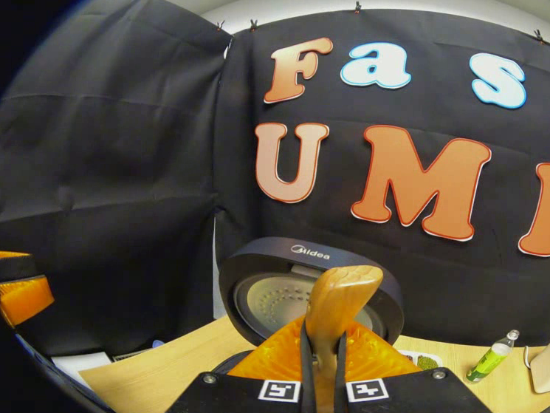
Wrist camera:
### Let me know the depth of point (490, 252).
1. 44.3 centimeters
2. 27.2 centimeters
1. 44.3 centimeters

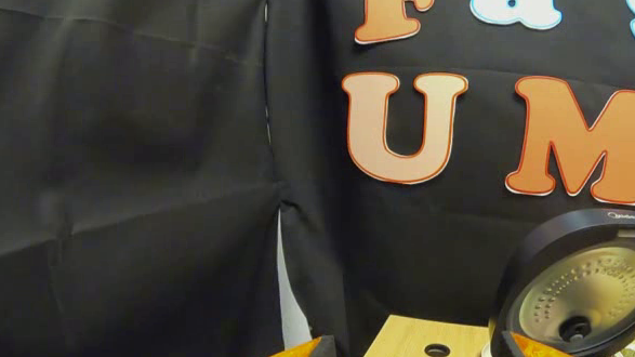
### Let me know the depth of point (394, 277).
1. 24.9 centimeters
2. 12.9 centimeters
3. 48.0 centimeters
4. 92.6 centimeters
4. 92.6 centimeters

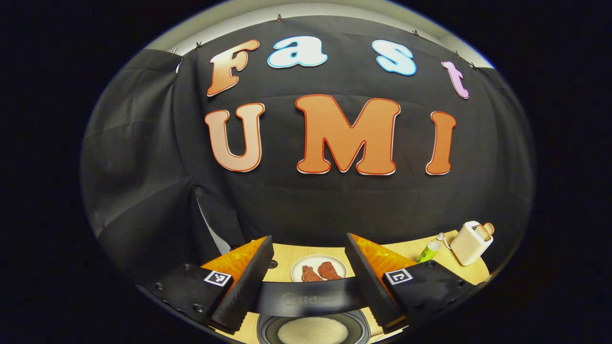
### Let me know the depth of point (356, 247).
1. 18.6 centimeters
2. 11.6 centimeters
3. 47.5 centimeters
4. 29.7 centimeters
2. 11.6 centimeters

